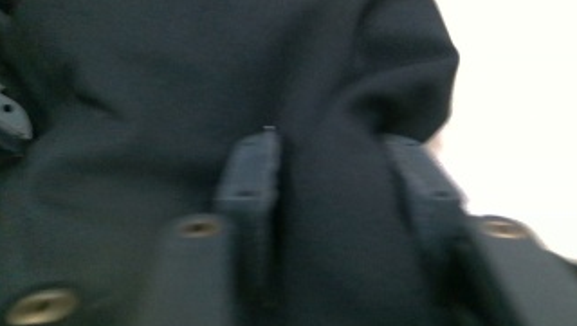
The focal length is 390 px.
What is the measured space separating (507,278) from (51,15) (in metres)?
0.204

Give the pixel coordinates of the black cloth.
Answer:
(334, 199)

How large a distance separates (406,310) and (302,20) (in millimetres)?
110

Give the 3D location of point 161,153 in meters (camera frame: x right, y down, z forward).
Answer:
(-0.047, -0.003, 0.147)

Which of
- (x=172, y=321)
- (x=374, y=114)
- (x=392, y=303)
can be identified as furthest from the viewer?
(x=374, y=114)

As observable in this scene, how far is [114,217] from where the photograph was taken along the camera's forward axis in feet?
0.435

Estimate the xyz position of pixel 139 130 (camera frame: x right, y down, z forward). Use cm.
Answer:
(-5.7, -1.3, 15.0)

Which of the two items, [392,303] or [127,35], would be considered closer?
[392,303]

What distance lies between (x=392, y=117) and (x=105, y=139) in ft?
0.349

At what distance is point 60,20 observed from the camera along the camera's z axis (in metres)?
0.176

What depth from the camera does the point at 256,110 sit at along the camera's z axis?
0.149 metres

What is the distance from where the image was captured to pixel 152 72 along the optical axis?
161 mm

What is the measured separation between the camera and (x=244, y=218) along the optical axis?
0.254 ft

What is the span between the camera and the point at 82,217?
134 millimetres

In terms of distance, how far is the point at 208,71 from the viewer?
15.5 centimetres

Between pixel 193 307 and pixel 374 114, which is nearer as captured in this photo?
pixel 193 307

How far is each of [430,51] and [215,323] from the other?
121mm

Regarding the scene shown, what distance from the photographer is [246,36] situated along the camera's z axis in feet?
0.499
